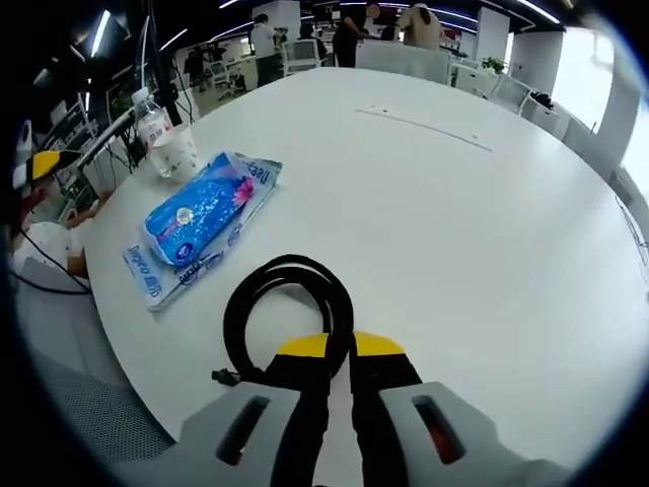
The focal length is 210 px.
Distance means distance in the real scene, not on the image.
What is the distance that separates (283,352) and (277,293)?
0.089 meters

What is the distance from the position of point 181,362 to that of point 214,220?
0.148 metres

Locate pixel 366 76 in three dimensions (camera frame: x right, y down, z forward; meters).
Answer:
(0.125, -0.619, 0.647)

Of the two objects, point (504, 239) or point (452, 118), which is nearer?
point (504, 239)

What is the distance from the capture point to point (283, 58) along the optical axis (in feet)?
7.029

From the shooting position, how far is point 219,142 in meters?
0.350

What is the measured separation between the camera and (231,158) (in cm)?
22.2

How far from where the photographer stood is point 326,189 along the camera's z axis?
0.243 metres

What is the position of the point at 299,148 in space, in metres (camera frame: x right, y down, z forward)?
(-0.052, -0.136, 0.304)

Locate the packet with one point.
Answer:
(198,218)

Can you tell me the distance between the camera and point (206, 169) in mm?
214

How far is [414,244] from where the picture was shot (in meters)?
0.194

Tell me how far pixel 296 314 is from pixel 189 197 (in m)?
0.172

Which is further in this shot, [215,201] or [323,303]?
[215,201]

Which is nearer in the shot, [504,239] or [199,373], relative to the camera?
[199,373]

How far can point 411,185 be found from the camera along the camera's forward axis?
24.5cm

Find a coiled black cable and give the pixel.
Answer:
(289,304)

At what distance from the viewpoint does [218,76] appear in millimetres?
3036

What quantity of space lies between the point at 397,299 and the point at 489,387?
11.8 cm

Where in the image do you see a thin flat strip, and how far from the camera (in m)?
(421, 124), 0.359 m
